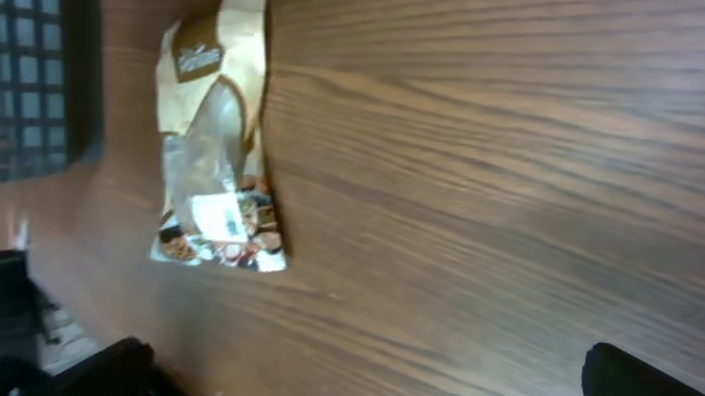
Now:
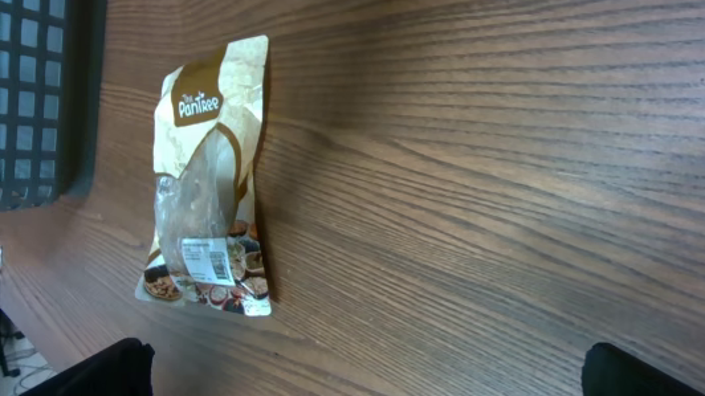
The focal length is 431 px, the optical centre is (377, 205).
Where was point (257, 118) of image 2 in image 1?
[259, 68]
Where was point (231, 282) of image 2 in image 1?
[243, 238]
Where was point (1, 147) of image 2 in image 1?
[9, 116]
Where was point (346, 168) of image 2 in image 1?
[354, 114]
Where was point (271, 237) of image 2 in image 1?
[280, 191]
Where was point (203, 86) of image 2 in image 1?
[202, 38]
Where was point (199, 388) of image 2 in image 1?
[221, 345]
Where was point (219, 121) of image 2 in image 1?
[220, 73]
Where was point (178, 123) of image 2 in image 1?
[180, 79]
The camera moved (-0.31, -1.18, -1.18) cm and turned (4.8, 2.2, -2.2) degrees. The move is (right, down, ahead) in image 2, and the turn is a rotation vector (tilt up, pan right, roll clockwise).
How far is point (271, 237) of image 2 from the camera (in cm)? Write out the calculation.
In image 1: (280, 191)
Lens distortion: small
With the camera's turn undone = (280, 191) rotated by (-4.8, -2.2, 2.2) degrees = (262, 223)
Disparity in y = 223 - 237 = -14 px
Pixels from centre = 223 - 205 = 18 px
Depth = (focal length * move down - pixels from centre * move ahead) / disparity = (431 * (-1.18) - 18 * (-1.18)) / (-14) = (-508.58 - (-21.24)) / (-14) = -487.34 / (-14) = 34.8 cm
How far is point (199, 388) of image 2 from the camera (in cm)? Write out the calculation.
In image 1: (221, 345)
Lens distortion: small
With the camera's turn undone = (221, 345) rotated by (-4.8, -2.2, 2.2) degrees = (190, 382)
Disparity in x = 190 - 199 = -9 px, too small to triangulate
Estimated depth ~ 42.0 cm
